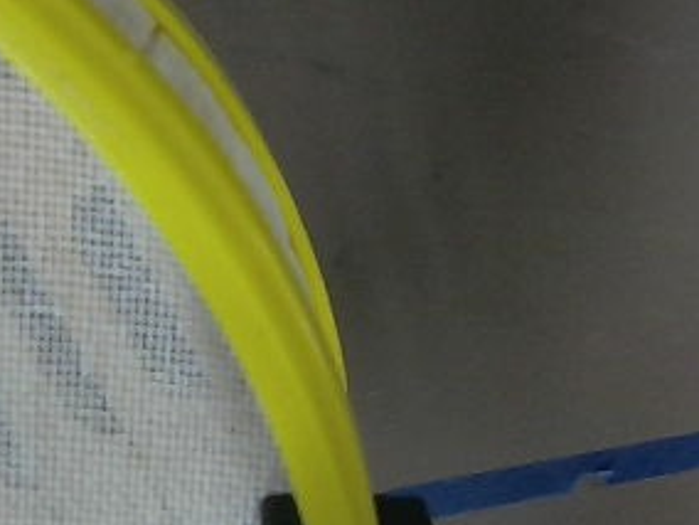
What depth does the camera see pixel (424,220) at? No need to be exact.
about 28 centimetres
Guess how far pixel (107,176) is from the lens. No need to be exact.
about 15 centimetres
Between pixel (658,245) and pixel (129,437), what's the distance? No need to be exact.
about 17 centimetres
How far away does pixel (658,245) sit from the point where this was shot? No need to be exact.
about 29 centimetres
Check whether the distance from the camera to pixel (171,292) is below 32 centimetres. (Y/N)
Y
